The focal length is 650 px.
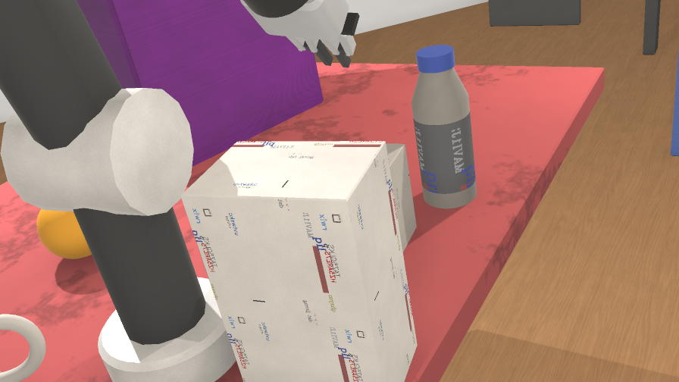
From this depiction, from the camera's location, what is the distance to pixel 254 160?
361 mm

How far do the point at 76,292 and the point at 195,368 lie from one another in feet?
0.636

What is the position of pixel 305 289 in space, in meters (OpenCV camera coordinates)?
(-0.018, 0.052, 0.343)

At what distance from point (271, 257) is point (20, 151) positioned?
0.499 ft

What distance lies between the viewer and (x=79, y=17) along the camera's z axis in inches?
13.01

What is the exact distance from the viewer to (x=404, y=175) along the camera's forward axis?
511mm

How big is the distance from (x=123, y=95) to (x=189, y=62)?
1.196 ft

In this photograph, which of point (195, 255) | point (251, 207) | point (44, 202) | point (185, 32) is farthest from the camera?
point (185, 32)

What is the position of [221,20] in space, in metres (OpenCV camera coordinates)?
(-0.129, -0.187, 0.714)

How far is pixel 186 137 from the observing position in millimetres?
392

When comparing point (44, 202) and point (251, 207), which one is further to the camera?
point (44, 202)

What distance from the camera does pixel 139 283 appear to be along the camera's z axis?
39.5cm

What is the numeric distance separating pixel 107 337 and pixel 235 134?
0.371 m

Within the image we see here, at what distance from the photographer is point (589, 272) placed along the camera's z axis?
5.273ft

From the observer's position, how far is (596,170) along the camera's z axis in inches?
79.61

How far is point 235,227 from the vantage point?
13.29 inches

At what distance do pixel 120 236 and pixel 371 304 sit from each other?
6.01 inches

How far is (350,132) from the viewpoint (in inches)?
29.25

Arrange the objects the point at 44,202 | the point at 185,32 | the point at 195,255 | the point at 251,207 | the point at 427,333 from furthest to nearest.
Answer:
the point at 185,32
the point at 195,255
the point at 427,333
the point at 44,202
the point at 251,207

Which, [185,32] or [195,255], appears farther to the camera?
[185,32]

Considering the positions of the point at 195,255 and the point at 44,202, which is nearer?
the point at 44,202

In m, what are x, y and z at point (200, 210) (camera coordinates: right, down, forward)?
(-0.073, 0.010, 0.340)

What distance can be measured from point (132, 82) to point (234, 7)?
5.60 inches
